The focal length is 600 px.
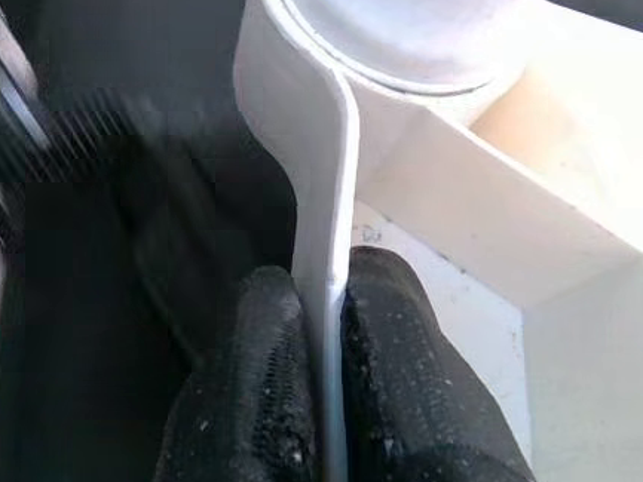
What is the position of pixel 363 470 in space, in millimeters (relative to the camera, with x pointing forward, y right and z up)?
(66, 4, -24)

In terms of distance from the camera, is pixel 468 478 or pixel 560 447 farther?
pixel 560 447

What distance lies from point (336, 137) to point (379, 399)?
0.151 ft

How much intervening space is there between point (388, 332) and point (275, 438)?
0.058 feet

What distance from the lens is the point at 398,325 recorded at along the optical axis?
7.1cm

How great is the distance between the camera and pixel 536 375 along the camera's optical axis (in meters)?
0.173

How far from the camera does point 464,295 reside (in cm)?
17.6

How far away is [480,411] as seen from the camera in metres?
0.063

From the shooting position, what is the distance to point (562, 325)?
0.558 ft

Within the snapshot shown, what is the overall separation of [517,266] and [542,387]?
0.033 metres

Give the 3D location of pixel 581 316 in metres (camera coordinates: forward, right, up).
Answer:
(0.167, 0.068, -0.020)

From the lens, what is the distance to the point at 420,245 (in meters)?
0.177

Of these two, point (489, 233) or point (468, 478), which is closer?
point (468, 478)

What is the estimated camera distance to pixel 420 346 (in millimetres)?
68

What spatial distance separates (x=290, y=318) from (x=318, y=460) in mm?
16

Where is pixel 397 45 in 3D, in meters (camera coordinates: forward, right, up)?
(0.115, 0.014, 0.038)

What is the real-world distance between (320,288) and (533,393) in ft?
0.372

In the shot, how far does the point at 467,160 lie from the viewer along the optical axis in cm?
14.5

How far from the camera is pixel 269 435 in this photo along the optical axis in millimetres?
60

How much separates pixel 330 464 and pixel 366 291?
0.021 metres
